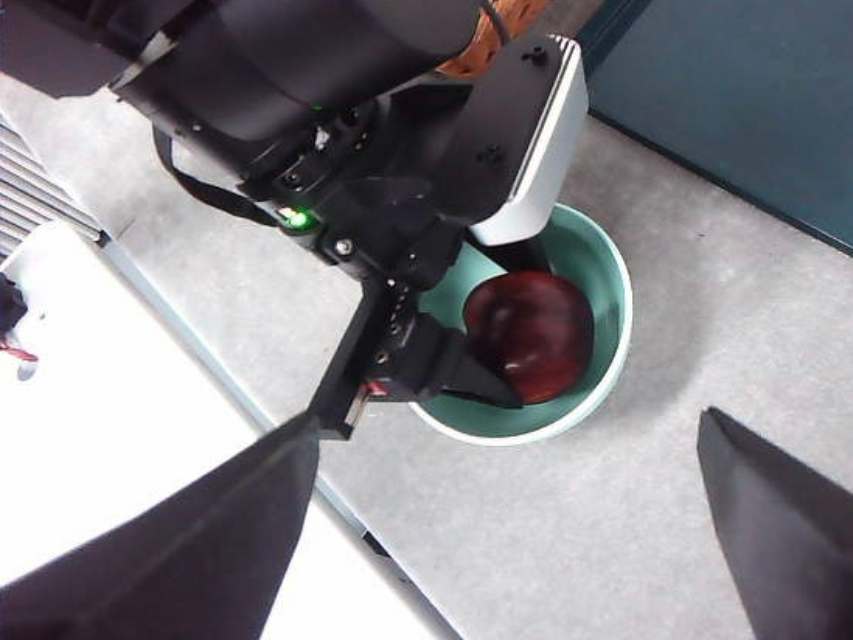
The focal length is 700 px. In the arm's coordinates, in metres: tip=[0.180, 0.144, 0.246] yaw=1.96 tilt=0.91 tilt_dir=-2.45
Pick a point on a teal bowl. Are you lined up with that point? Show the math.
Teal bowl: pixel (583, 255)
Where the gripper would land if it went straight down: (684, 558)
Error right in the image ≈ -0.031 m
Error up in the image ≈ 0.138 m
Image right, in the arm's axes = (cos(yaw), sin(yaw)) = (cos(1.96), sin(1.96)) = (-0.379, 0.925)
Image up, in the arm's axes = (-sin(yaw), cos(yaw)) = (-0.925, -0.379)
Move = error right × image right + error up × image up = -0.031 × (-0.379, 0.925) + 0.138 × (-0.925, -0.379) = (-0.116, -0.081) m
Goal = tip + move = (0.180, 0.144) + (-0.116, -0.081) = (0.064, 0.063) m
Distance to move = √((-0.116)² + (-0.081)²) = 0.141 m
Lined up (within 0.02 m)? 0.141 ≥ 0.02, so no
